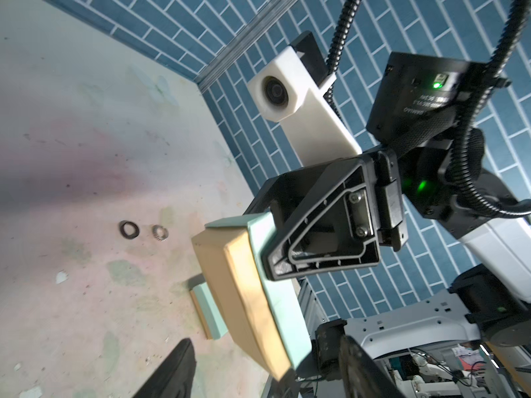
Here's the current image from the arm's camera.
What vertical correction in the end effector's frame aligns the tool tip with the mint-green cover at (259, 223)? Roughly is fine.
Move 4 cm up.
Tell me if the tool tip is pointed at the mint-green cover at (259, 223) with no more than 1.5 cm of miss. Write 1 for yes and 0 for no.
0
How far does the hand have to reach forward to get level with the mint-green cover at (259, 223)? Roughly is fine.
3 cm or so.
